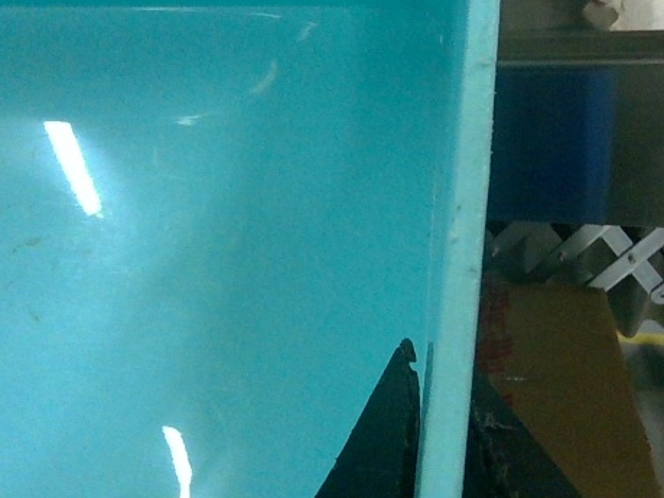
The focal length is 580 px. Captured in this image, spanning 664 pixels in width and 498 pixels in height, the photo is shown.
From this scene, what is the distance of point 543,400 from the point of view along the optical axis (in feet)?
2.387

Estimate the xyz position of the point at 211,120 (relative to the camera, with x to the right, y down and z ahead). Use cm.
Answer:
(-3.7, -4.0, 18.3)

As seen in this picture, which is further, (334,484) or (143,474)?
(143,474)

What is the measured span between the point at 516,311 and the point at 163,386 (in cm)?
80.2

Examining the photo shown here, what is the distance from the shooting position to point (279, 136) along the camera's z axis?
178mm

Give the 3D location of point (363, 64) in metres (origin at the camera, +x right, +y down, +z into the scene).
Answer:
(0.010, -0.057, 0.177)

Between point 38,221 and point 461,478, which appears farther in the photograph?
point 38,221

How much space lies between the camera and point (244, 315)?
0.557ft

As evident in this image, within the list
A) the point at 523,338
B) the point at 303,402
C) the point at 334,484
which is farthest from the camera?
the point at 523,338

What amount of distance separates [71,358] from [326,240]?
81 millimetres

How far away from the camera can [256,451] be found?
15.8 cm

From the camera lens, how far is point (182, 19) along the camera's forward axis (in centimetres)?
19.0

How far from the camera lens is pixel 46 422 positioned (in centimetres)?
17.2

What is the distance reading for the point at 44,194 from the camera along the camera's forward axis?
18.8 centimetres

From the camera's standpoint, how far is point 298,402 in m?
0.160

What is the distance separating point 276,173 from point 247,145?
1.3cm

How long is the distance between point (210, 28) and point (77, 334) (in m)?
0.103

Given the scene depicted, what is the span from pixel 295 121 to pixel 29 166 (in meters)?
0.086

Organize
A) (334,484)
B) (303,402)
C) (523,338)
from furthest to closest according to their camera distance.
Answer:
(523,338), (303,402), (334,484)

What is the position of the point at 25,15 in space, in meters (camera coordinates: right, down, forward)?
(-0.102, -0.079, 0.200)

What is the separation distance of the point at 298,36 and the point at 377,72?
0.094 ft

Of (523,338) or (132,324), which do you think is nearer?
(132,324)

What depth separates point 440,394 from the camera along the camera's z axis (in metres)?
0.074
